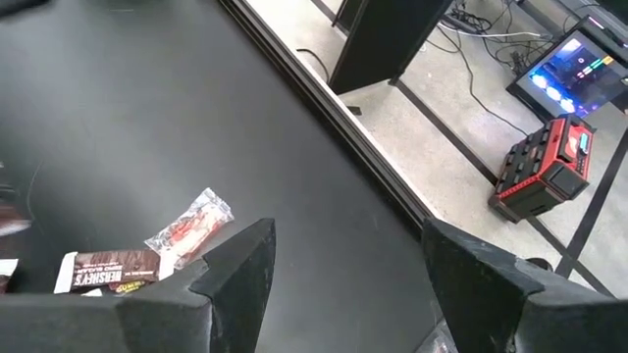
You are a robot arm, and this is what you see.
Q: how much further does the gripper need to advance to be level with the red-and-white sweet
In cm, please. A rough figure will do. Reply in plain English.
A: Around 15 centimetres to go.
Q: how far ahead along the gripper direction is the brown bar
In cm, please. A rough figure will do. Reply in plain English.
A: Looks like 10 centimetres.
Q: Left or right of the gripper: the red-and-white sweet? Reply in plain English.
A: left
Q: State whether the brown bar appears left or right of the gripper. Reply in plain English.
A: Left.
